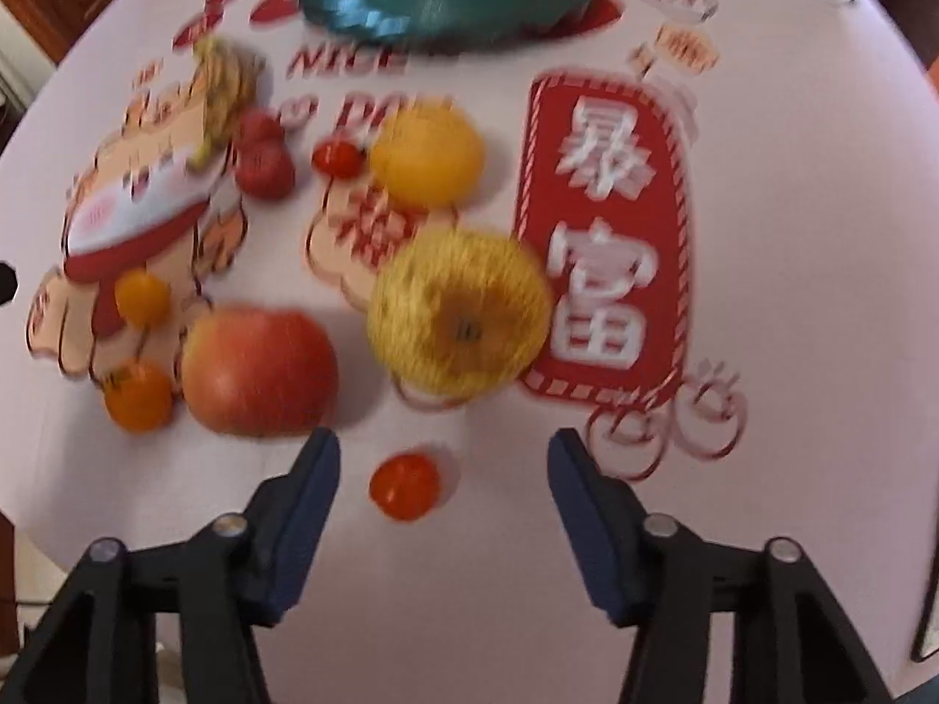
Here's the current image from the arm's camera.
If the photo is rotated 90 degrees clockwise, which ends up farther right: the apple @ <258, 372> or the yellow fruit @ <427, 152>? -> the yellow fruit
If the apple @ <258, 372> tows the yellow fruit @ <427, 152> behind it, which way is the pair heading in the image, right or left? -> left
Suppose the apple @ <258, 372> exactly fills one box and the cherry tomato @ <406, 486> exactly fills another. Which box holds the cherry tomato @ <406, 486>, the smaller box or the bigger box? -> the smaller box
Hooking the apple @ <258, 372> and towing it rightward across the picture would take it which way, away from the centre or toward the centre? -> toward the centre
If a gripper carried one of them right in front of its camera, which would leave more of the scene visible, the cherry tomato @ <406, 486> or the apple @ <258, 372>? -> the cherry tomato
